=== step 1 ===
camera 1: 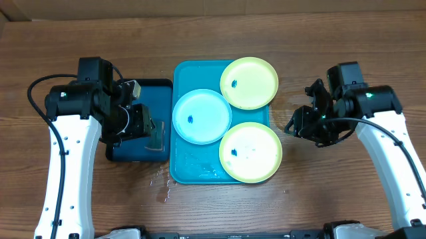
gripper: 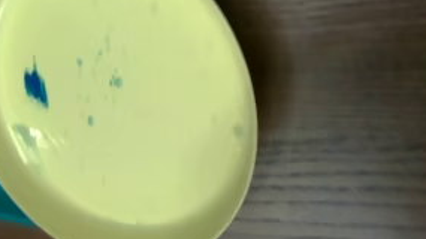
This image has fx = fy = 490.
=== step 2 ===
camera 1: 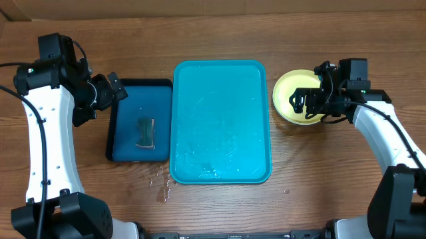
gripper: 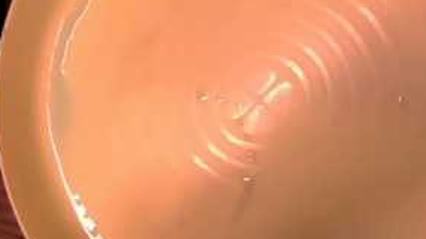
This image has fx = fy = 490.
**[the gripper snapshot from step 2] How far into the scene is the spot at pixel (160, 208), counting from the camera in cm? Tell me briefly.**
The camera sees the spot at pixel (160, 208) at a depth of 17.7 centimetres.

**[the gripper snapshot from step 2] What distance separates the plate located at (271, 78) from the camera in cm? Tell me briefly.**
The camera sees the plate located at (271, 78) at a depth of 17.1 centimetres.

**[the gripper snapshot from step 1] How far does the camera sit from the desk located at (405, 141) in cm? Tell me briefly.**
The depth of the desk located at (405, 141) is 22.9 centimetres.

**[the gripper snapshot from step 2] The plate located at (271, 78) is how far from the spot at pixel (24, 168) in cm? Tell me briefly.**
The distance from the spot at pixel (24, 168) to the plate located at (271, 78) is 9.3 centimetres.

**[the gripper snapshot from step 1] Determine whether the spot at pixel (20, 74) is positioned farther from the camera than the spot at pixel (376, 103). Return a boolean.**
true

